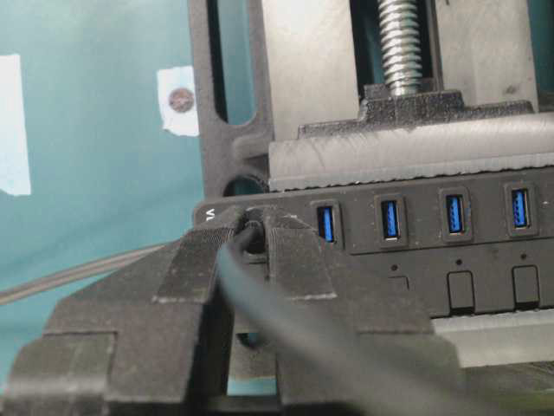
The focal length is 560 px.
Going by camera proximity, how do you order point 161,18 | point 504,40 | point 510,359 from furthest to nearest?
1. point 161,18
2. point 504,40
3. point 510,359

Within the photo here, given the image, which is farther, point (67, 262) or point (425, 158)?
point (67, 262)

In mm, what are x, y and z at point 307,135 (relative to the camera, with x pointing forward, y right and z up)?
(190, 12, 27)

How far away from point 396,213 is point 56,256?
151 millimetres

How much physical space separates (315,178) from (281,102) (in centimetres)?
4.1

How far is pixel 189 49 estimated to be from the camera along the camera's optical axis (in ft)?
0.795

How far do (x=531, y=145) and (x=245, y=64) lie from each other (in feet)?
0.396

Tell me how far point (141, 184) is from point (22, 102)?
6.4 cm

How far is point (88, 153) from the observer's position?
0.246 m

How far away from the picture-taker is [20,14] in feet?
0.809

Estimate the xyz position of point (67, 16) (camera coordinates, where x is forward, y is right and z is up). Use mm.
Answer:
(245, -90, 87)

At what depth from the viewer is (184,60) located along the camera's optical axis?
9.55 inches

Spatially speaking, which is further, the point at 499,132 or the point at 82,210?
the point at 82,210

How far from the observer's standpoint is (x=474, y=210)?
0.182m

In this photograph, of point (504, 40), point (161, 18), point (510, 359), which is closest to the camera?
point (510, 359)

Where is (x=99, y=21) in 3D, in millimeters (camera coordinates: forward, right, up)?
(245, -76, 84)

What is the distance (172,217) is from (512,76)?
0.481 feet

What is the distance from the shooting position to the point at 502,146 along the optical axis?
18.3 centimetres

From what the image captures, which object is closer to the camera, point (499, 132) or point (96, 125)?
point (499, 132)

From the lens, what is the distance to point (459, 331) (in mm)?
183

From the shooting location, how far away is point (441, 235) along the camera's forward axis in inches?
7.15

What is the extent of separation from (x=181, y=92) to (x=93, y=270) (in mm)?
86

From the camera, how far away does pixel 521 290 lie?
0.182m
